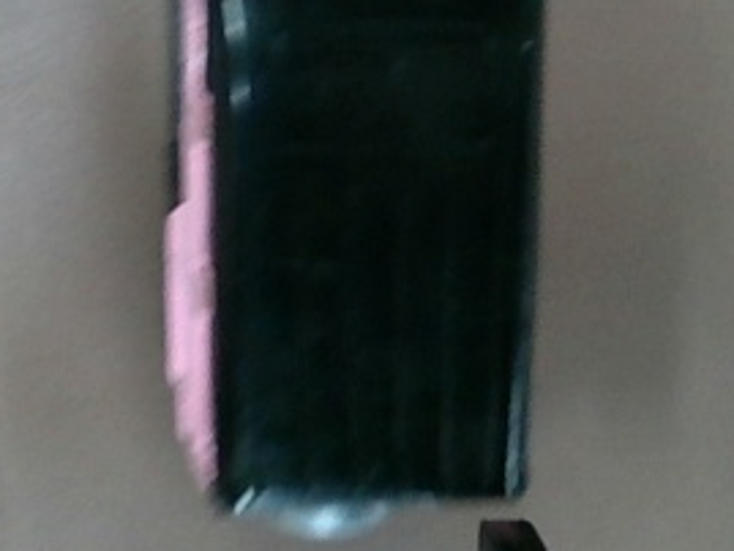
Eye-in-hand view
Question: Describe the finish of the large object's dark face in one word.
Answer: Glossy

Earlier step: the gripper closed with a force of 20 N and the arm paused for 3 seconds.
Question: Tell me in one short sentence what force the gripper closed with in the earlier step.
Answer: The gripper closed with a force of 20 N.

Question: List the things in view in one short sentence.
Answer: A dark, glossy rectangular object with a pink strip along its left side lies on a plain greyish surface, with a small dark shape at the bottom edge.

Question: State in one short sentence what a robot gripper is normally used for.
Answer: A robot gripper is normally used for grasping and holding objects.

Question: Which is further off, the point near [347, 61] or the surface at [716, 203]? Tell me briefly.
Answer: It's the surface at [716, 203].

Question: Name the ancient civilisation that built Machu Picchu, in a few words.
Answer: The Inca civilisation

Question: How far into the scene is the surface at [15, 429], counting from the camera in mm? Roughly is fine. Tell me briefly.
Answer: Its depth is about 185 millimeters.

